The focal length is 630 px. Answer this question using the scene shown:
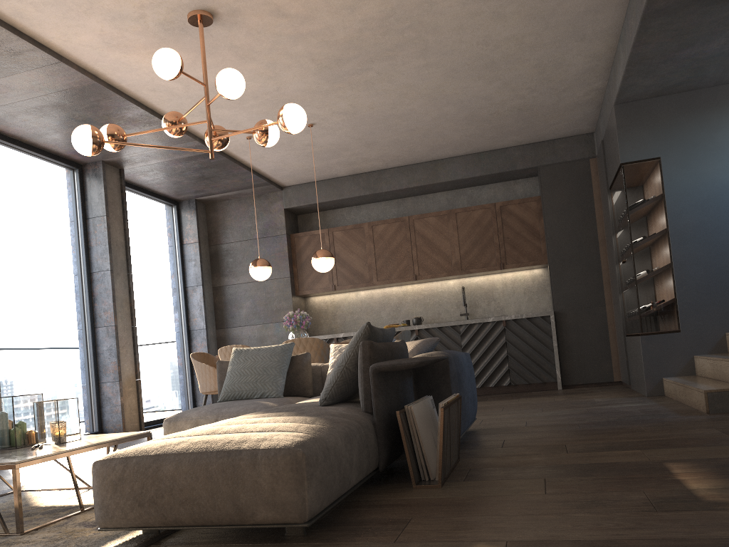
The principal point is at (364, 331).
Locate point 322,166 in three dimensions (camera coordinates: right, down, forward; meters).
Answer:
(-0.53, -2.08, 7.93)

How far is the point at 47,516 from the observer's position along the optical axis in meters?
2.87

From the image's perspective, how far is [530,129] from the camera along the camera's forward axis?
7304mm

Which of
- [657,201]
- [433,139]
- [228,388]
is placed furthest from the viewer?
[433,139]

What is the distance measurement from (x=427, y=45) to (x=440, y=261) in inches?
137

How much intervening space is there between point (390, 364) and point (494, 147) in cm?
570

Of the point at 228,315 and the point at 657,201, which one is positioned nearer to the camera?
the point at 657,201

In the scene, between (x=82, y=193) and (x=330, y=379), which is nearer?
(x=330, y=379)

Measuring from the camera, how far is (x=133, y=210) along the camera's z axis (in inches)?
307

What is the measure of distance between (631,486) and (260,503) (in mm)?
1460

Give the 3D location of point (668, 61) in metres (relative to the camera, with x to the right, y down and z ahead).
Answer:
(2.46, -2.18, 5.08)

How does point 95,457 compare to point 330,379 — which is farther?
point 95,457

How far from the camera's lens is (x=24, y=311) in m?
5.97

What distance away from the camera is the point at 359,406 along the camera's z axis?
3.20 m

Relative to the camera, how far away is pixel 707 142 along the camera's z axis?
18.7ft

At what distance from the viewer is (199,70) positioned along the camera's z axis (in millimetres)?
5109

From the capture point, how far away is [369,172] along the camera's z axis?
835 cm

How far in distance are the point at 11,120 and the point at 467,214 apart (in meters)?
5.15

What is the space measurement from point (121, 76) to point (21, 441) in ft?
10.7

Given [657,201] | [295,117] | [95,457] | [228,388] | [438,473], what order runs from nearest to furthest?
[438,473] < [295,117] < [228,388] < [95,457] < [657,201]

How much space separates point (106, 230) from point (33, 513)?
14.6ft

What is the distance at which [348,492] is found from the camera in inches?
99.2

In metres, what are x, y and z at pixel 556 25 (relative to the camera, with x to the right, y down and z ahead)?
(1.51, -2.40, 4.94)
